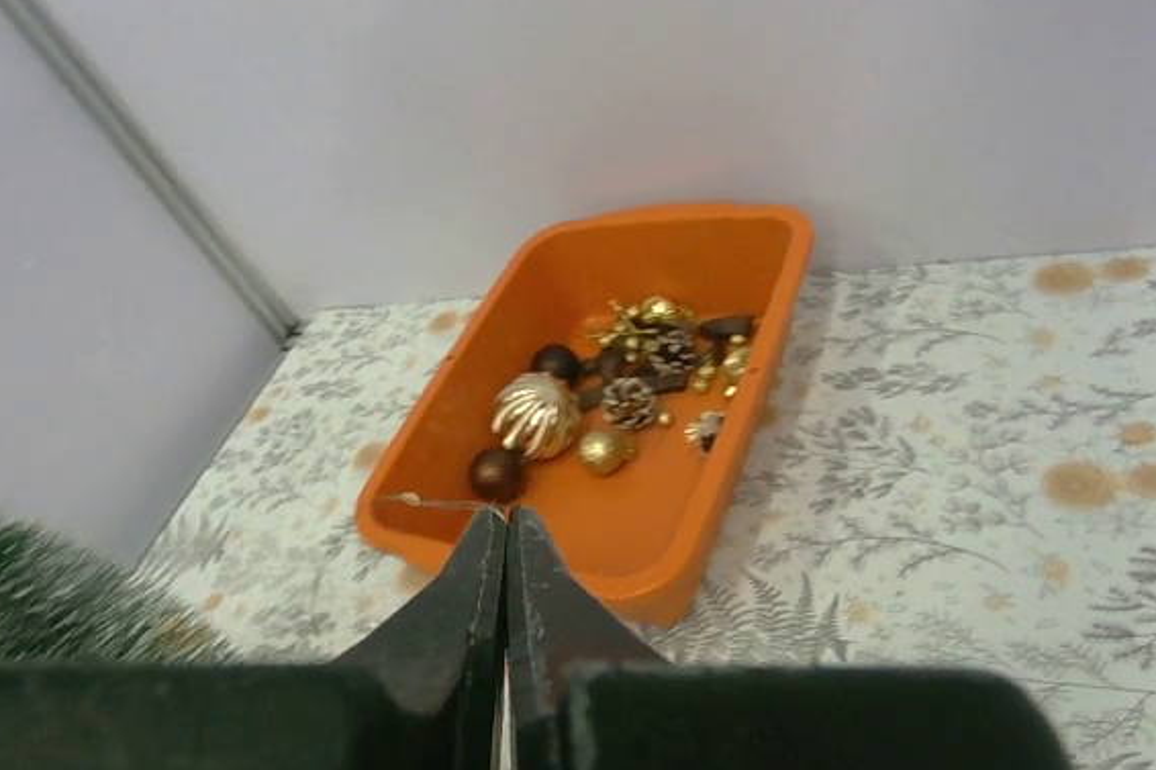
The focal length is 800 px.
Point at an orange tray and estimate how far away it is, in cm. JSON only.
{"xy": [634, 530], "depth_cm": 63.1}
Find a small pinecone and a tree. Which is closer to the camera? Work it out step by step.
Small pinecone: at (630, 397), depth: about 68.1 cm
Tree: at (3, 589), depth: about 32.9 cm
Comparison: 32.9 < 68.1
Closer: tree
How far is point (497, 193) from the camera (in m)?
0.82
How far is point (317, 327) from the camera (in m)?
1.07
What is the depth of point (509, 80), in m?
0.71
